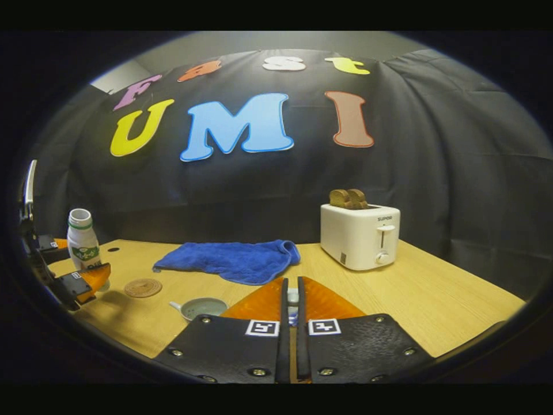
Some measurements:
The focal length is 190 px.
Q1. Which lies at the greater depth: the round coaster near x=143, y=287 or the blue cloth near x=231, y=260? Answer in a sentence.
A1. Of the round coaster near x=143, y=287 and the blue cloth near x=231, y=260, the one farther from the camera is the blue cloth.

